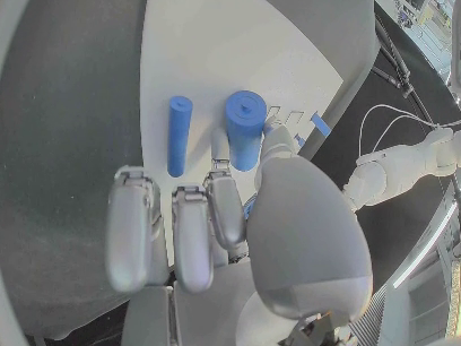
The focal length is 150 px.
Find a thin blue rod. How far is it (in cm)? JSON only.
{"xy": [179, 135], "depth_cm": 8.8}
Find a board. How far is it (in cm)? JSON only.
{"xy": [212, 36], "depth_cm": 7.5}
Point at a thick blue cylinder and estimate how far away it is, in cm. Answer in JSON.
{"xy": [243, 127], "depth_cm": 11.1}
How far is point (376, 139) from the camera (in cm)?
58.5
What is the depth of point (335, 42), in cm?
17.0
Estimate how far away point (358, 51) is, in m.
0.258
